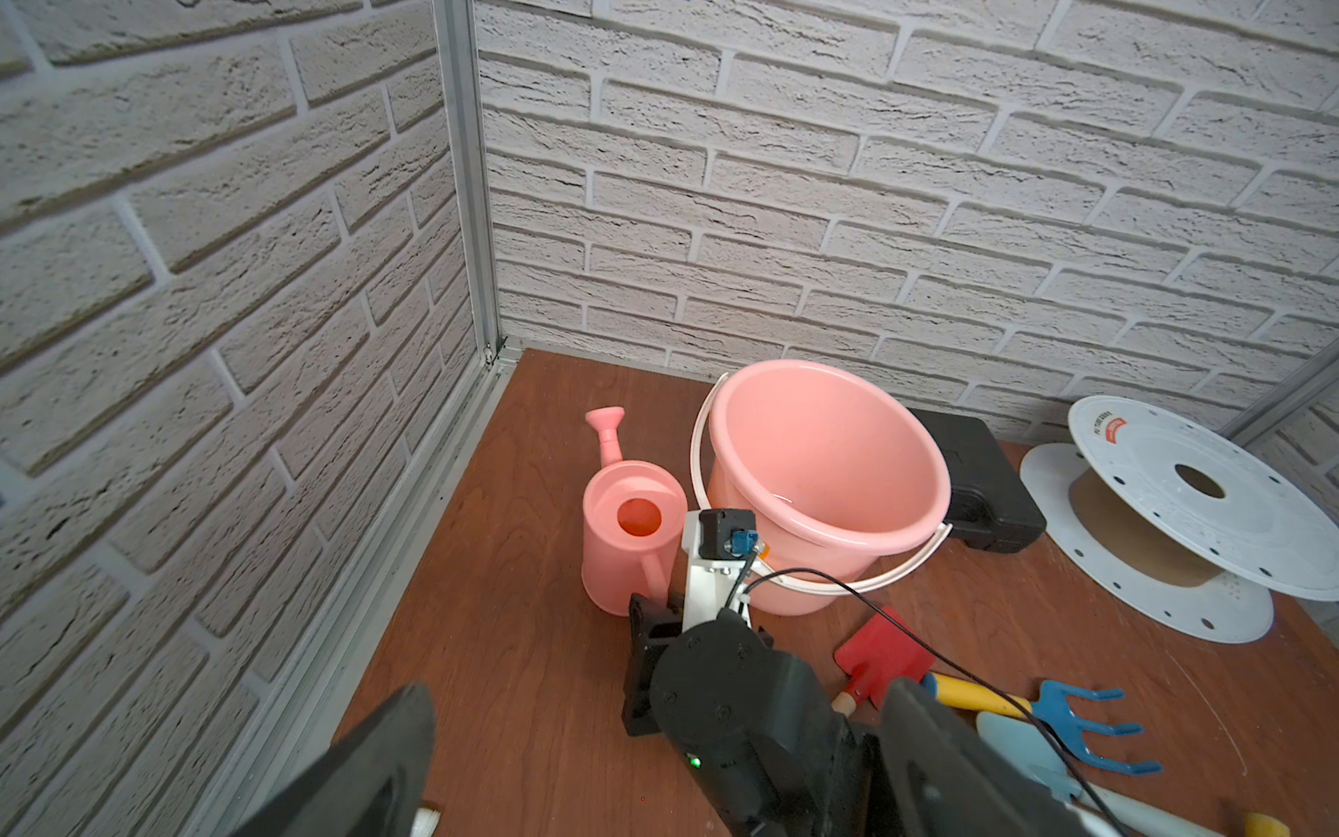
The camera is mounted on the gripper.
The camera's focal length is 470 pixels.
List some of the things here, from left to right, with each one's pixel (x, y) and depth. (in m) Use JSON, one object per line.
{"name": "pink watering can", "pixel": [634, 511], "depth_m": 0.454}
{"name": "black plastic case", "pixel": [990, 509], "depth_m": 0.559}

